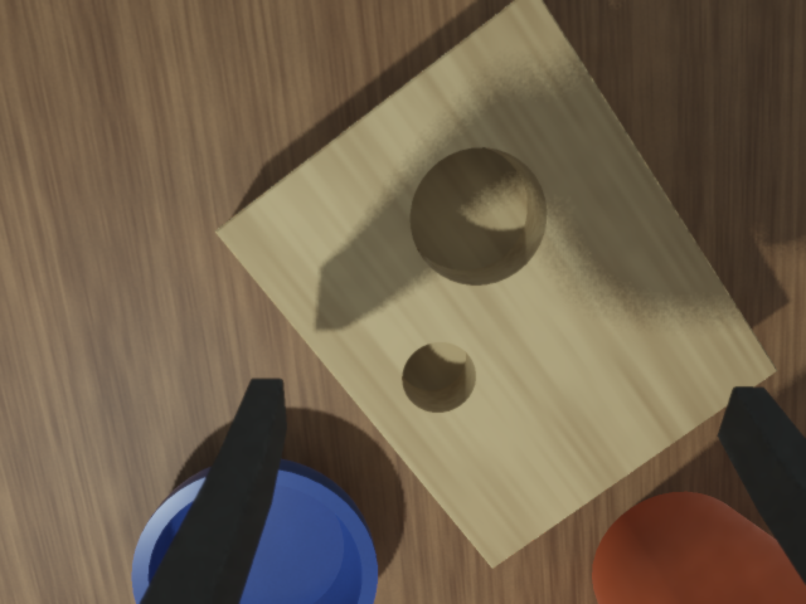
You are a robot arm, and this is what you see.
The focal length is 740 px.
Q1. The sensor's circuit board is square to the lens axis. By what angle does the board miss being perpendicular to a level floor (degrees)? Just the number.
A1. 76

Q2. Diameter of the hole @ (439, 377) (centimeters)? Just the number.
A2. 1.9

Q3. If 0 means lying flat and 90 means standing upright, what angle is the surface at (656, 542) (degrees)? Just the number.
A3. 83

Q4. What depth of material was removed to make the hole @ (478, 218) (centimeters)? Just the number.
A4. 2.0

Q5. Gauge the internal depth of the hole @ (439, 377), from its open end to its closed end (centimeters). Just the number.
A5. 1.6

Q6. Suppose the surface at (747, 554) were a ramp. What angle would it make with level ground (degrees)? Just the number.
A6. 83

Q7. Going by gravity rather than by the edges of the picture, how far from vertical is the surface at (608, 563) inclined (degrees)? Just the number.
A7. 7

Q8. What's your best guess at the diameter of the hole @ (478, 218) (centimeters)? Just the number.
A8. 3.3

